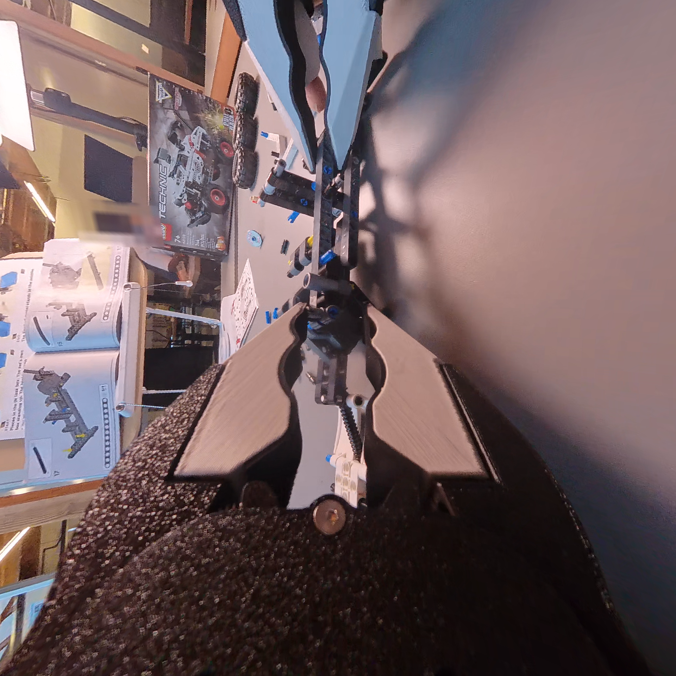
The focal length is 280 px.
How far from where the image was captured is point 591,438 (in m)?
0.088

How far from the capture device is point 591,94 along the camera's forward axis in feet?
0.298

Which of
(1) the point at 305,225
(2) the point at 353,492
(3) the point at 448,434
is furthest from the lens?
(1) the point at 305,225

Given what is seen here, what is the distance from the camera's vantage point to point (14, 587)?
2.606 meters

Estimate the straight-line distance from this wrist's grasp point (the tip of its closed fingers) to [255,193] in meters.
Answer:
0.368

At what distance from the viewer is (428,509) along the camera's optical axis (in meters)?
0.066

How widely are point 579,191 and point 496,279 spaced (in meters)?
0.036

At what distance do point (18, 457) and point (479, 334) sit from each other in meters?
0.624

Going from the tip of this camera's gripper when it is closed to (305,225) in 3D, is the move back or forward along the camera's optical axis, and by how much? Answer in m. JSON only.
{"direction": "forward", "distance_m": 0.123}

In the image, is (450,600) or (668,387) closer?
(450,600)

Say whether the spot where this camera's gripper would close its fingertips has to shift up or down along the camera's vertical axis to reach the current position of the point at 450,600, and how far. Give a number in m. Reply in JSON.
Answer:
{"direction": "down", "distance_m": 0.054}

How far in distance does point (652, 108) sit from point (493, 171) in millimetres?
45

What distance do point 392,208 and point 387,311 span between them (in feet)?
0.201

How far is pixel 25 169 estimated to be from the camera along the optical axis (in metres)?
3.599

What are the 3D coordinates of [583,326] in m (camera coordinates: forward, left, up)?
(0.091, -0.078, 0.004)

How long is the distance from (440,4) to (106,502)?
0.239 m

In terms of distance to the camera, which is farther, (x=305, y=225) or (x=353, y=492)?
(x=305, y=225)

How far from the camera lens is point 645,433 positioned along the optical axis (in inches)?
3.09

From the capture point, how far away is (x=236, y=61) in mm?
564

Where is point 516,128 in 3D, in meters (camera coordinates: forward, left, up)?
(0.110, -0.069, 0.081)

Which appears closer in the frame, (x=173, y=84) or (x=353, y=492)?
(x=353, y=492)

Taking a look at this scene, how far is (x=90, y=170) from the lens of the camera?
59.77 inches

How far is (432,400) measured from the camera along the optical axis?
0.270 ft

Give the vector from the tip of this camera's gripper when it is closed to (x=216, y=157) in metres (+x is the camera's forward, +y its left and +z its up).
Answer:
(0.377, 0.228, 0.323)

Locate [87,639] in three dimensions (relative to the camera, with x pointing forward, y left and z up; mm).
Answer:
(39, 34, -41)

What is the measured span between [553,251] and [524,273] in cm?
1.1

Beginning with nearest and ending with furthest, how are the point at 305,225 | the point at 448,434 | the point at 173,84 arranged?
the point at 448,434 → the point at 305,225 → the point at 173,84
